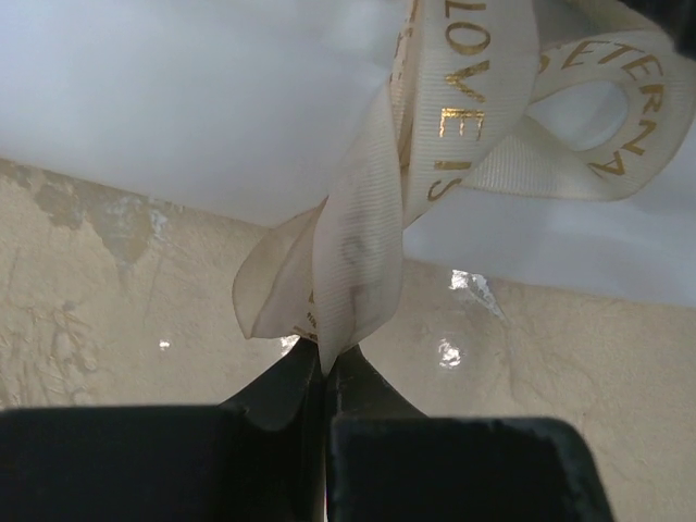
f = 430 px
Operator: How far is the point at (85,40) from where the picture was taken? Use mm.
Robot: about 137 mm
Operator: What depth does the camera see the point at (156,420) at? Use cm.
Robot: about 3.4 cm
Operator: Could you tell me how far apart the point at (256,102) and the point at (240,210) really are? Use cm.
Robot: about 3.8 cm
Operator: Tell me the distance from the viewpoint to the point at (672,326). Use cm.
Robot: about 17.7 cm
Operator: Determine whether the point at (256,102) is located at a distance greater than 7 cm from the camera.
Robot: yes
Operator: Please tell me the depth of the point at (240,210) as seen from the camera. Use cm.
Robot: about 15.3 cm
